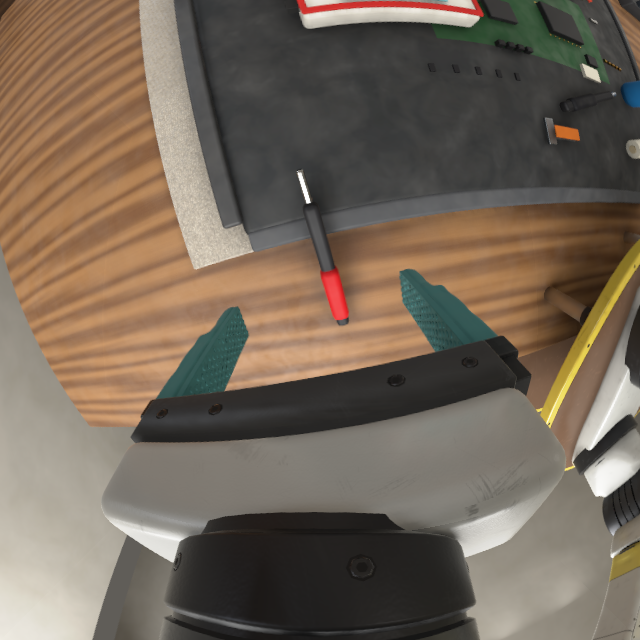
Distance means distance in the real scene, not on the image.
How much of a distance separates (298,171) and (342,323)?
0.681ft

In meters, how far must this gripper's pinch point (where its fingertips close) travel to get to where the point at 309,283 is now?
0.193

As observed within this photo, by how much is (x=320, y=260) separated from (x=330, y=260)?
0.011 meters

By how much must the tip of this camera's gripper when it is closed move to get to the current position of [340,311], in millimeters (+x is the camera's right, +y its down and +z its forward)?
(26, 0, 168)

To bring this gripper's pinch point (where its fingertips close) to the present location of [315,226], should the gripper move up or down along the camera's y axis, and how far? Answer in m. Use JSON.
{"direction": "up", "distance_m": 0.086}

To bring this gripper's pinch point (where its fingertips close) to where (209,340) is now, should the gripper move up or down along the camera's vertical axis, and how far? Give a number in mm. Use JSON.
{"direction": "down", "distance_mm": 22}

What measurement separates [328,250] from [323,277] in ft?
0.111

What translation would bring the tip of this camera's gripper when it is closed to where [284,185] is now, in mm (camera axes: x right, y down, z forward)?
(-39, -137, 94)

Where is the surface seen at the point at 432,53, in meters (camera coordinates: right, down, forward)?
(0.134, -0.318, 0.201)

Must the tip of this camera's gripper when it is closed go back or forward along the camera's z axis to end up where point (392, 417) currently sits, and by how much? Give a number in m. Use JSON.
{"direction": "back", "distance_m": 0.126}

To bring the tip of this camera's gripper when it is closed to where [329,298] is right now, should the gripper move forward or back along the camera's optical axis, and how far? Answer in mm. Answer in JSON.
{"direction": "forward", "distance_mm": 154}

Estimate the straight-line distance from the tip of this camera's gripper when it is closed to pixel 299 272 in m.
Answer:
0.191

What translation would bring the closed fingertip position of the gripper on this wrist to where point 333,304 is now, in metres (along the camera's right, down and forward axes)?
(0.016, -0.009, 0.160)

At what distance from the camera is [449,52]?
19.7 cm

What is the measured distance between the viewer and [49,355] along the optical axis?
0.431m

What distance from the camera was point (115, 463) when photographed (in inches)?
47.83

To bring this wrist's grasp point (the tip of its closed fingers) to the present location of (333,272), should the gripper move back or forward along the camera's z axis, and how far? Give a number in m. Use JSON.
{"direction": "forward", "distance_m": 0.129}

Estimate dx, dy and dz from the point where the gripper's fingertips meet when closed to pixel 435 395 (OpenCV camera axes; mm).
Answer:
(26, 28, -126)

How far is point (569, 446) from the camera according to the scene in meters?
0.359

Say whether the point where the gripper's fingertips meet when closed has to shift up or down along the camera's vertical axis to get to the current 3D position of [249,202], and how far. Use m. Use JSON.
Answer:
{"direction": "up", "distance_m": 0.122}
